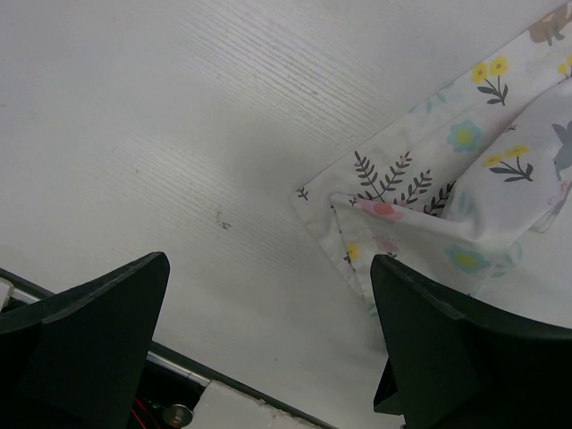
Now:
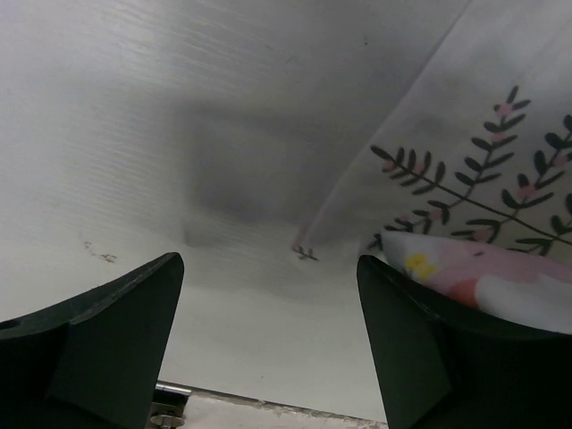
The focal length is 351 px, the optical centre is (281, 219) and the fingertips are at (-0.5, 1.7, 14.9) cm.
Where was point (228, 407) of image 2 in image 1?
[235, 403]
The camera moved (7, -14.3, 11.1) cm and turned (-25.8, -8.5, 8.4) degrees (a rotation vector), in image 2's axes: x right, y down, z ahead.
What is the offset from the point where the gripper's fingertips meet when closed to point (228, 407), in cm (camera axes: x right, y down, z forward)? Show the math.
Same point in image 1: (235, 403)
Lens distortion: small
Corrected for the turn = (235, 403) rotated by (25.8, 8.5, -8.4) degrees = (303, 231)
Shift in y = 231 − 407 = -176 px
Pixels from centre = 231 − 219 = 12 px
Depth = (focal length × move down − pixels from centre × move ahead) / shift = (351 × (-14.3) − 12 × 11.1) / (-176) = (-5019.3 − 133.2) / (-176) = -5152.5 / (-176) = 29.3 cm
Right of the camera ≈ -4.5 cm
Down from the camera ≈ 15.9 cm
From the fingertips = (right, down, depth) − fingertips = (-4.5, 15.9, 29.3) − (-0.5, 1.7, 14.9) = (-4.0, 14.2, 14.4) cm
Would closing now pinch that exact spot? no
